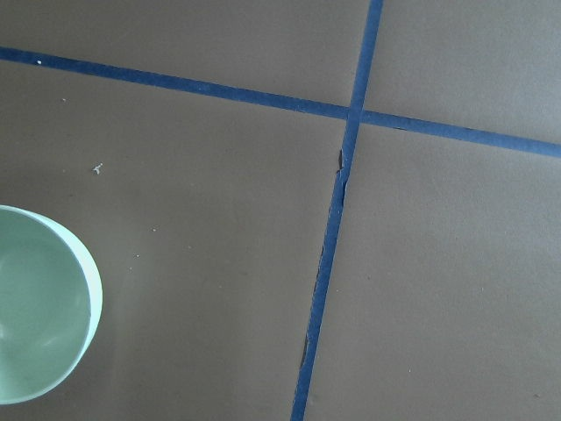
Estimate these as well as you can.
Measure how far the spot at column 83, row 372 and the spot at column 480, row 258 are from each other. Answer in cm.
32.9 cm
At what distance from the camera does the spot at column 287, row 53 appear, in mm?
312 mm
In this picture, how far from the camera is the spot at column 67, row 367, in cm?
27.4 cm
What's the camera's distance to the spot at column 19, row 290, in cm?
31.3 cm
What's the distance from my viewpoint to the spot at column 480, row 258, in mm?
315 mm
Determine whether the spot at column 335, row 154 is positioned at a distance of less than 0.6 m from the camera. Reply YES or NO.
YES
